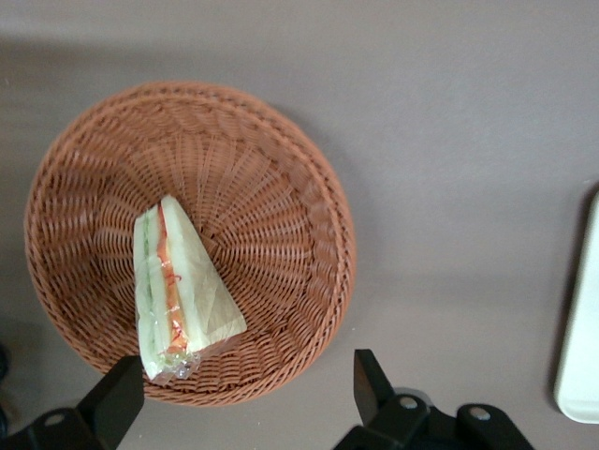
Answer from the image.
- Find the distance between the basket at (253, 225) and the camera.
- 34.6 centimetres
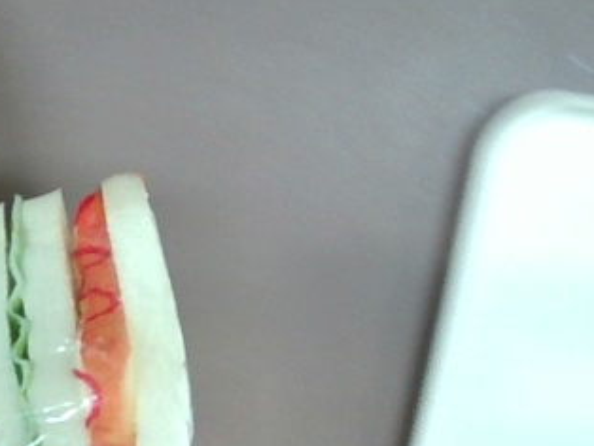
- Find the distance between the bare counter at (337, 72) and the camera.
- 34.7 centimetres
